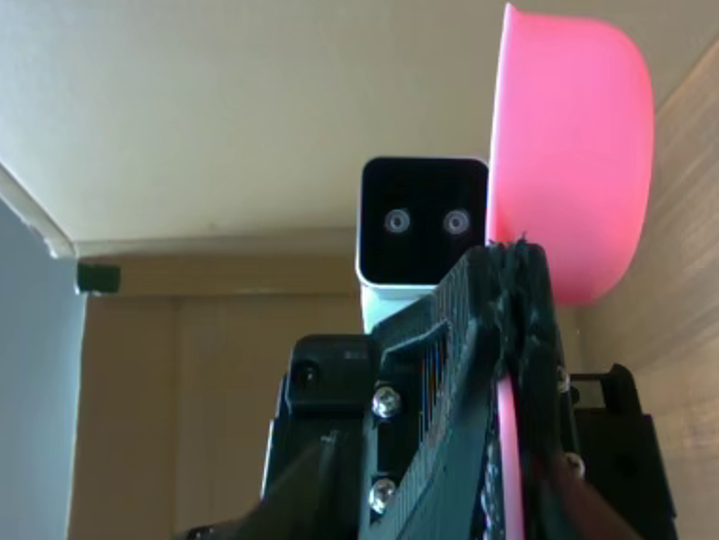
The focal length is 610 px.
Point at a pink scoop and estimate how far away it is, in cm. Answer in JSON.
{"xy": [572, 144], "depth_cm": 12.7}
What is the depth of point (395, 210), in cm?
18.5
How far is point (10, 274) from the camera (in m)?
1.829
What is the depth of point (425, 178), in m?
0.189
